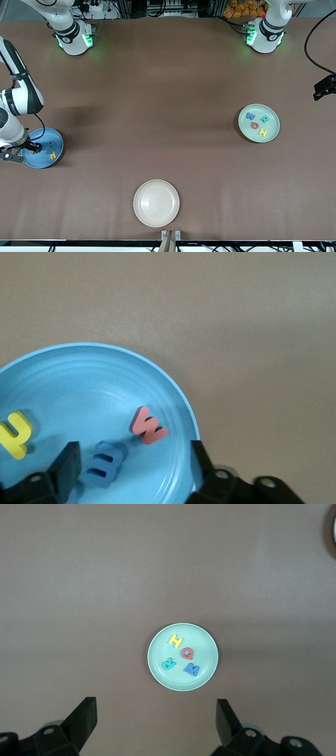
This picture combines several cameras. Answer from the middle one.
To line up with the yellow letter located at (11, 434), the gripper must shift left.
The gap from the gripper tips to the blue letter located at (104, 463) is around 5 cm.
